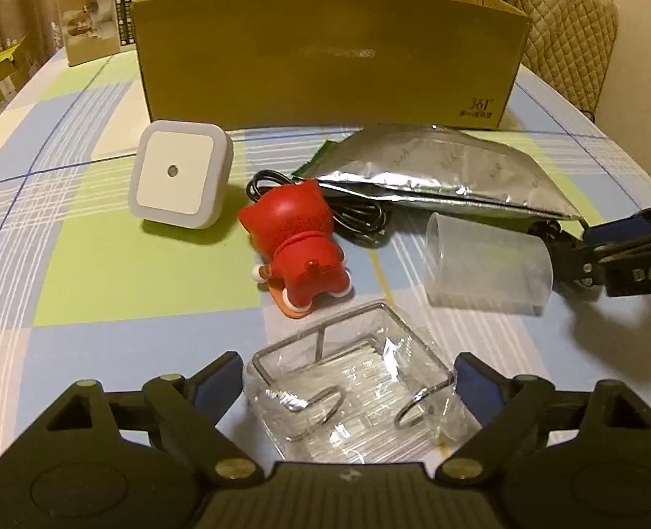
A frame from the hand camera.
How distant is the point at 93,260 from the point at 243,472 (mm)?
around 233mm
Let me know the depth of the point at 243,472. Report lengths in mm.
around 62mm
distance from camera to the point at 596,113 (mm)?
around 874mm
Say the depth of the point at 321,93. Report lengths in mm.
around 325mm
What's the depth of the point at 153,365 in this frame (mm)?
around 193mm
Of the point at 372,69 and the point at 637,460, which one is farther from the camera?
the point at 372,69
The point at 637,460 to the point at 321,93, how far (mm)?
around 342mm
